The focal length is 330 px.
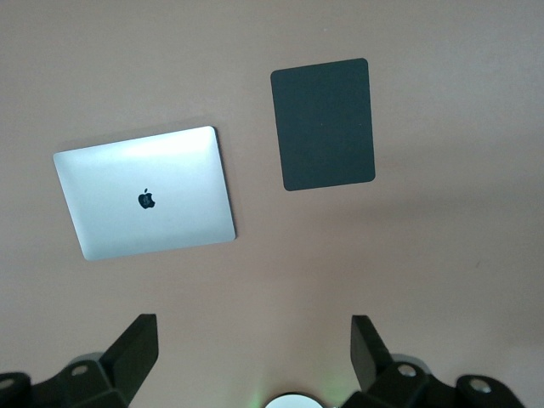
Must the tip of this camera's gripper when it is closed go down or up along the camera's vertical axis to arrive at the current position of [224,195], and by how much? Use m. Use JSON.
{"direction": "up", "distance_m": 0.084}

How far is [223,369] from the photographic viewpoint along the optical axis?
27.48 inches

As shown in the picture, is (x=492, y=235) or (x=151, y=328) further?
(x=492, y=235)

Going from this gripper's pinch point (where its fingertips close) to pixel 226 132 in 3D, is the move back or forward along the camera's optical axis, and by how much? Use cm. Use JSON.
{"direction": "forward", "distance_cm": 42.0}

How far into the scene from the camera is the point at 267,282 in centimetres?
64.8

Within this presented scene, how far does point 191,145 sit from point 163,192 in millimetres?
102

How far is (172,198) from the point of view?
0.605 m

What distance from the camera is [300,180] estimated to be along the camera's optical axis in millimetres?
598

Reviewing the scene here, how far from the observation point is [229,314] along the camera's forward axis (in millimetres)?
667

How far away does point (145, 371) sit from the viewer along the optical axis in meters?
0.136

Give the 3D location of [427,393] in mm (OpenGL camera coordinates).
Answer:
(46, -56, -98)

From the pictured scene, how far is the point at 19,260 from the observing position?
65.7 centimetres

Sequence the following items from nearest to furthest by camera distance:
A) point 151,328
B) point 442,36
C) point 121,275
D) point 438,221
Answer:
1. point 151,328
2. point 442,36
3. point 438,221
4. point 121,275

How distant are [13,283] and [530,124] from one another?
1.026 meters

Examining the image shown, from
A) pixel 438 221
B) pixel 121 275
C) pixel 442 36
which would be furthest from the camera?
pixel 121 275

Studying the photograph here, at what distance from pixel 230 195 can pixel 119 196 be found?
8.16 inches

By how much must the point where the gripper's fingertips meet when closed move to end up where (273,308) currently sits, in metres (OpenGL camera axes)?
(0.007, -0.139, -0.496)

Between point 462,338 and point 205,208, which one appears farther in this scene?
point 462,338

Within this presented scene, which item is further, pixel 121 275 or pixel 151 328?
pixel 121 275

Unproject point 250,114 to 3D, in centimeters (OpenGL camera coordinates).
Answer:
(-4.3, 16.3, -57.5)

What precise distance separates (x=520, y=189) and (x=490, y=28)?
28.1 cm

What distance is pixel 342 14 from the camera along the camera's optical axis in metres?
0.533

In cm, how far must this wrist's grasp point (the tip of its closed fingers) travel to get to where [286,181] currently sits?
45.0

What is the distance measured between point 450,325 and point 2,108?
0.941 m

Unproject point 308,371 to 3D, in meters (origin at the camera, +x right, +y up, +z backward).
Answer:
(0.070, -0.347, -0.692)

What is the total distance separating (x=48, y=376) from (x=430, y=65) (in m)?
0.989

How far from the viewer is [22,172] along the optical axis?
2.018 feet
